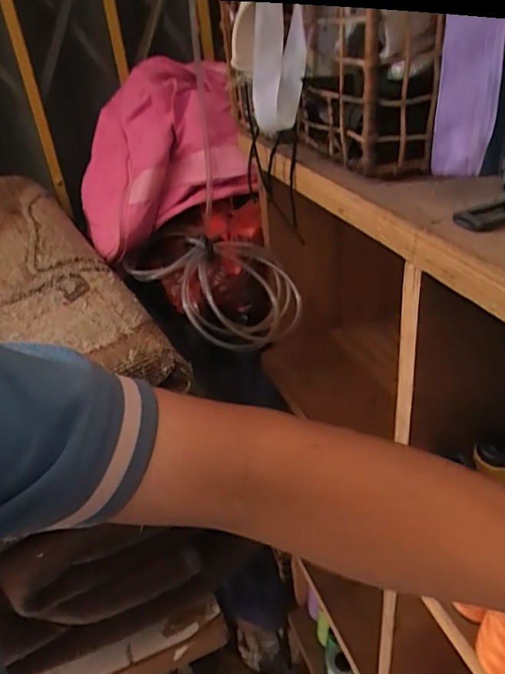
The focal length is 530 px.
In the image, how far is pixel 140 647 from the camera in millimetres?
666

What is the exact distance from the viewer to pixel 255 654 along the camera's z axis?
118.9cm

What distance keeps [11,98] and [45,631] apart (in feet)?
2.318

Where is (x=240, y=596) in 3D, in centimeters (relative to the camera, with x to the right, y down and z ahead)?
(-2.4, 53.2, 109.4)

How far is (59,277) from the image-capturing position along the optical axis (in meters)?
0.657

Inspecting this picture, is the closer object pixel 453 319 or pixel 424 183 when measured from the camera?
pixel 453 319

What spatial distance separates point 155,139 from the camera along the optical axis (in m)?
0.660

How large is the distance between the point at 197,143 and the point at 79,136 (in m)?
0.319

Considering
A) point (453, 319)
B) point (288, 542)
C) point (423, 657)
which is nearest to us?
point (288, 542)

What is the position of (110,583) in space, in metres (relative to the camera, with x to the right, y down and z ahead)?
(-0.154, 0.266, 0.575)

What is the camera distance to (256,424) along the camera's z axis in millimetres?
268

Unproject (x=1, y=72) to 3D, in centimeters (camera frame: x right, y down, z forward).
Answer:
(-35.7, -37.7, 75.9)

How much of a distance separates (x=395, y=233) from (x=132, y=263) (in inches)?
16.11

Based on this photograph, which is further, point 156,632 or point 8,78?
point 8,78

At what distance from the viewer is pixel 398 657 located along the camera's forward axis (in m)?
0.543

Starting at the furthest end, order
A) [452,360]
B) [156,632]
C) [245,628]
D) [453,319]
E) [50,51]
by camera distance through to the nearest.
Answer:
[245,628], [50,51], [156,632], [452,360], [453,319]

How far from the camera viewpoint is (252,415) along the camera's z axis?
275mm

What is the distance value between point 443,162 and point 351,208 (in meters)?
0.070

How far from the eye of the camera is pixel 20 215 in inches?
28.66

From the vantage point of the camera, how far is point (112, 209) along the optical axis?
683 millimetres

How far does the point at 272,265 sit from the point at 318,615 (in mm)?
743

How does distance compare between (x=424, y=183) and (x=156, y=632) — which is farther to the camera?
(x=156, y=632)

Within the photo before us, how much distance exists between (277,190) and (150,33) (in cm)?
45.0
